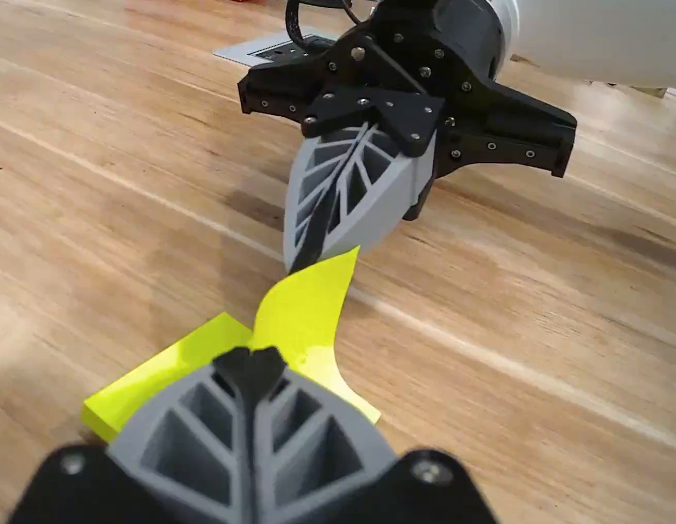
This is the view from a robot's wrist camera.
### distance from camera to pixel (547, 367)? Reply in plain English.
0.248 m, roughly.

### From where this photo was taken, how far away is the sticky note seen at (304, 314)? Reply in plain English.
0.155 m, roughly.

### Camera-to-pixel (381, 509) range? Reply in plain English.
Pixel (381, 509) sits about 0.071 m away.

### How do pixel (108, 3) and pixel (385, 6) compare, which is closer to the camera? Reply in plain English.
Pixel (385, 6) is in front.

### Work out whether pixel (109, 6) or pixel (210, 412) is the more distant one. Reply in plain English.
Pixel (109, 6) is the more distant one.

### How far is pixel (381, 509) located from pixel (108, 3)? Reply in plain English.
It's about 0.726 m.

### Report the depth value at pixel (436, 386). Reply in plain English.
The depth is 0.220 m.

